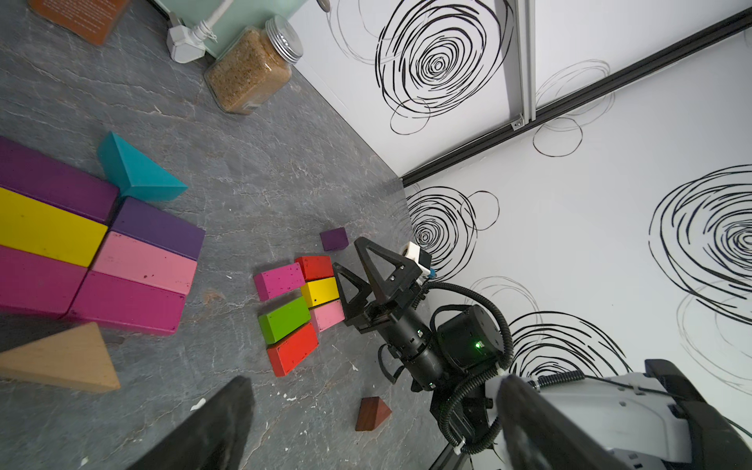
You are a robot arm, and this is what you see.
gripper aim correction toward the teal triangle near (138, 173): 18 cm left / 4 cm up.
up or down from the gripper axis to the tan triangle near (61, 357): Down.
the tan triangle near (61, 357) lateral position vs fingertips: 17 cm left.
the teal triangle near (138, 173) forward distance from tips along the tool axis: 13 cm.
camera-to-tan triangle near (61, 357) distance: 14 cm.
